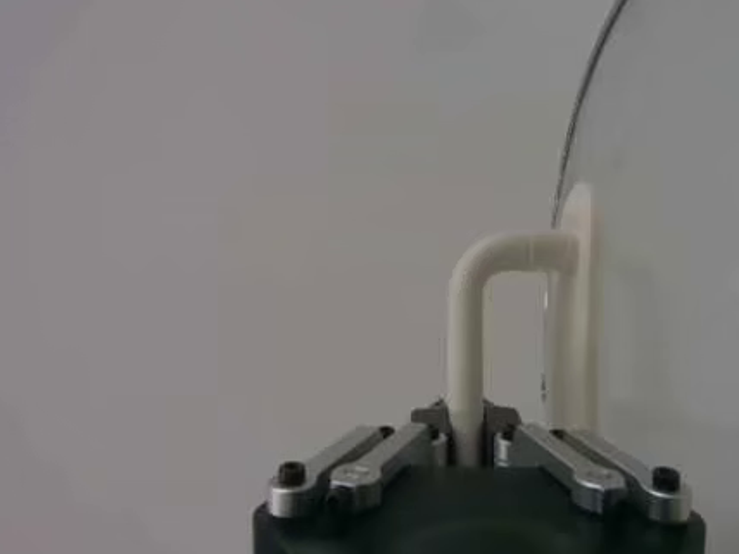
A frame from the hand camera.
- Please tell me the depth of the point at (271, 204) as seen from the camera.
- Approximately 0.581 m.
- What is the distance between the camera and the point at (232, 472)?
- Close to 0.587 m.
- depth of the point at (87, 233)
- Close to 0.626 m.
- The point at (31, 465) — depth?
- About 0.631 m from the camera.
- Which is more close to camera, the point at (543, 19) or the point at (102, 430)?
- Looks like the point at (543, 19).
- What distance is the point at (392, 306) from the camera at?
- I'd say 0.550 m.
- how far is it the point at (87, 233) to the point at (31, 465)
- About 0.246 m.
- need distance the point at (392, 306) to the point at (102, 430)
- It's about 0.325 m.
